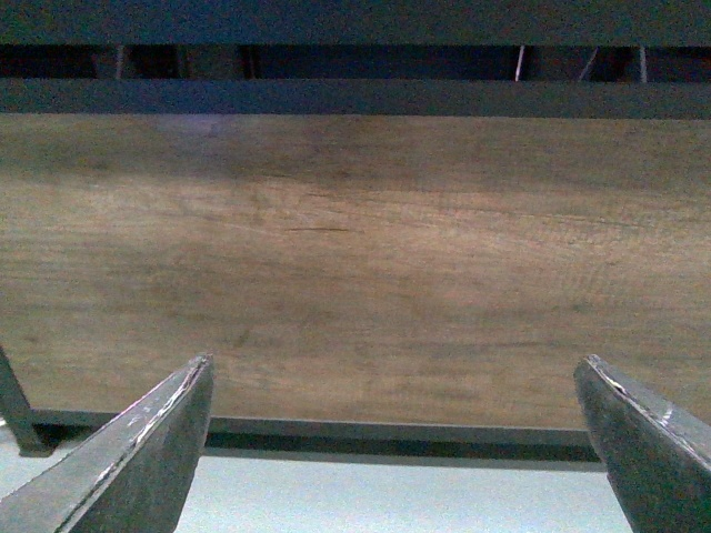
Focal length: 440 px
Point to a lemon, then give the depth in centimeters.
I'd need a view that shows the lemon, and this one doesn't.

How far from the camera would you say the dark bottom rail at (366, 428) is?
approx. 60.2 cm

